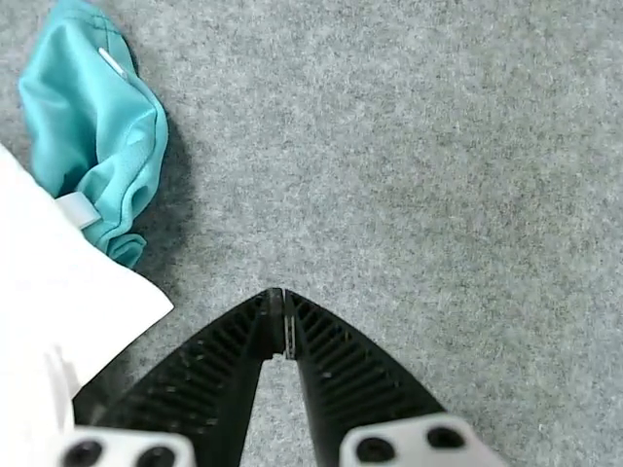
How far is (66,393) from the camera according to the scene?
0.626ft

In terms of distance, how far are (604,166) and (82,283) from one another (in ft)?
0.85

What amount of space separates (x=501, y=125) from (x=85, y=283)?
0.21 meters

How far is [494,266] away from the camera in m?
0.23

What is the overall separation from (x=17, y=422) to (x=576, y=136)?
0.979 feet

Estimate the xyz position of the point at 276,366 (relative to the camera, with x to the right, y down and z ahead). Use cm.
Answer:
(-1.2, 6.9, 22.3)

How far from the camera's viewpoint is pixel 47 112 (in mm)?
201

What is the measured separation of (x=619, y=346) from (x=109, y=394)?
0.849 ft

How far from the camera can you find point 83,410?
0.22 metres

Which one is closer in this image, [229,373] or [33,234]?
[229,373]

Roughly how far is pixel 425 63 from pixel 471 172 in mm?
61

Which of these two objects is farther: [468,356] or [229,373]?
[468,356]

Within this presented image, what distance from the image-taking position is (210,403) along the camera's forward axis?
0.09 meters

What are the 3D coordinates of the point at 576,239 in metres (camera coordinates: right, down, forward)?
(0.141, 0.006, 0.227)

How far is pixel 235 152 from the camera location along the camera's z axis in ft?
0.74

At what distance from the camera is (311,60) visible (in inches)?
8.94

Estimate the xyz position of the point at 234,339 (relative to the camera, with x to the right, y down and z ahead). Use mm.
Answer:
(-17, 27, 109)

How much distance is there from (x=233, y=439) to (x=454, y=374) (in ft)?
0.55

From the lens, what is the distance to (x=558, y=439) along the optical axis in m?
0.23

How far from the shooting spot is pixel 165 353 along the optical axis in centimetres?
22.3
